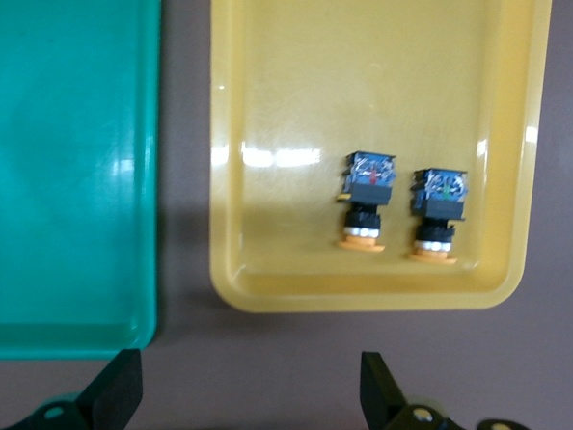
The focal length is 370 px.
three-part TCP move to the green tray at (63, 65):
Left 156 mm; up 169 mm; forward 146 mm
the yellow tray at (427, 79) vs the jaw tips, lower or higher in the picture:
Higher
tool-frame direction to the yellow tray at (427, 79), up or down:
Up
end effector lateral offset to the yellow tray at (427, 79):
Right 140 mm
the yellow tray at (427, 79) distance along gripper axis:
173 mm
